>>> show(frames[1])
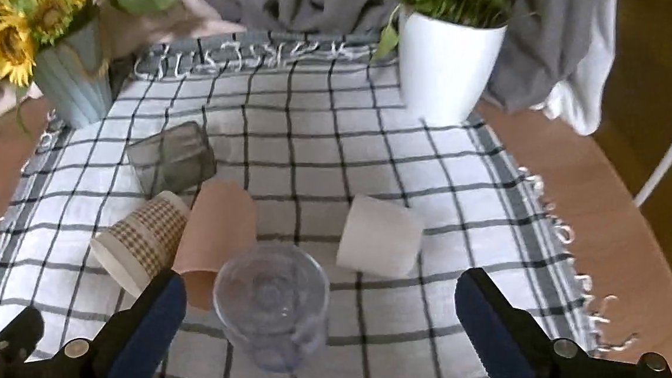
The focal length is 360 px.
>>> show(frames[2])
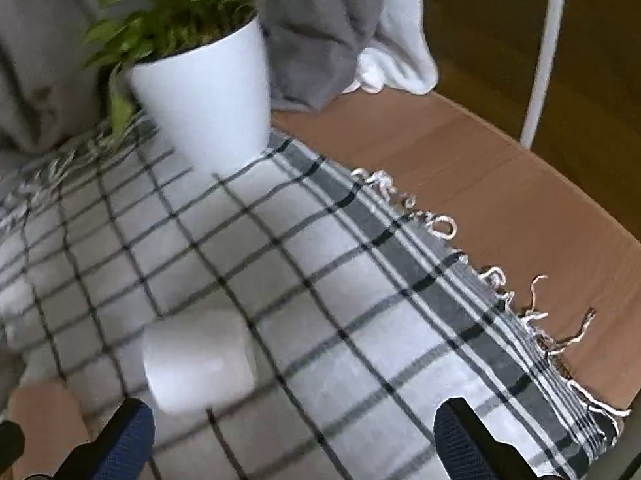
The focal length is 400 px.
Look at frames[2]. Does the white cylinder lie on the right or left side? left
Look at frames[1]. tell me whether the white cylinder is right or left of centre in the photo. right
